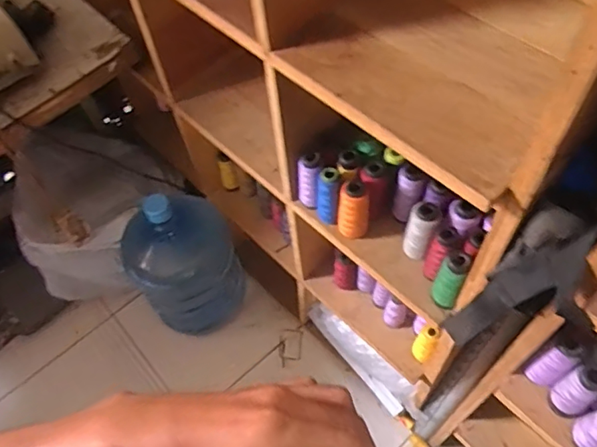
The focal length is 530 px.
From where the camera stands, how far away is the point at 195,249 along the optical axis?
1.209 metres

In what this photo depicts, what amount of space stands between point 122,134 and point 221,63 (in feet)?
2.115

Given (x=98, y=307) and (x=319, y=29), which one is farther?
(x=98, y=307)

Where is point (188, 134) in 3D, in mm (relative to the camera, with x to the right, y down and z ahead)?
(-236, -190, 1137)

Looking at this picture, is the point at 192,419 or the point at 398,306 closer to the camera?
the point at 192,419

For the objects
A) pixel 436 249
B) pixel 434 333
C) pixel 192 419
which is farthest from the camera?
pixel 434 333

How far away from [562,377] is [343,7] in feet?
1.807

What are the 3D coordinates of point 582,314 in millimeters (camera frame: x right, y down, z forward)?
(264, 84, 491)

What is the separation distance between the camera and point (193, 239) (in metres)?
1.208

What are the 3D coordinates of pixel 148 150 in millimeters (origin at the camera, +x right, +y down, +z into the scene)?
(-428, -209, 1507)

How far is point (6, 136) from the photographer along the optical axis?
0.956 metres

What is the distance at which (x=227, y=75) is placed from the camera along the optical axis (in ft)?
3.335

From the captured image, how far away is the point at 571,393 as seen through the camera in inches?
25.99

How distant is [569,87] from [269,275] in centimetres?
116.0

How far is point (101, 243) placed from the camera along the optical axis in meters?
1.334

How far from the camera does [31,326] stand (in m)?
1.482

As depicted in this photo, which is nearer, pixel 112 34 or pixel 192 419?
pixel 192 419

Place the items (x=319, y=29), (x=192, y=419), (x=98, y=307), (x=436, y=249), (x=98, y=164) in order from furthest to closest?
1. (x=98, y=307)
2. (x=98, y=164)
3. (x=436, y=249)
4. (x=319, y=29)
5. (x=192, y=419)

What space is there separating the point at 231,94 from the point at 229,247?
1.434 ft

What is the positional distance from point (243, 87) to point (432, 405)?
2.611 feet

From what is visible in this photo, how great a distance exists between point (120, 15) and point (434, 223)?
88.4 centimetres

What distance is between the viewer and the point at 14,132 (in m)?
0.957

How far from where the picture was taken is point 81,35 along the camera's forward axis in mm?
1071
